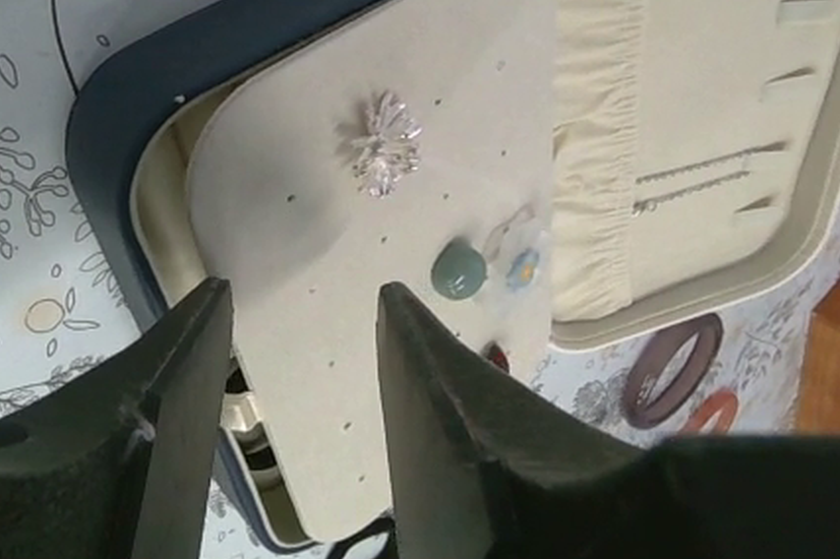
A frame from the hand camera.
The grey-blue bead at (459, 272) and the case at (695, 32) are 9.6 centimetres apart.
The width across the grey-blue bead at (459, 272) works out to 1.4 centimetres.
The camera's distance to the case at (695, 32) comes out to 21.0 centimetres.
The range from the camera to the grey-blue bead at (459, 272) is 19.2 centimetres.
